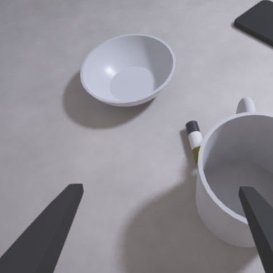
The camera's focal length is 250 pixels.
point-to-point distance the bowl at (128, 69)–the mug at (262, 166): 22 centimeters
camera range to point (162, 232): 23 centimeters
line length point (85, 157) to the battery at (194, 138): 13 centimeters
the battery at (194, 138) camera depth: 26 centimeters
lens-to-mug at (262, 166) distance: 24 centimeters
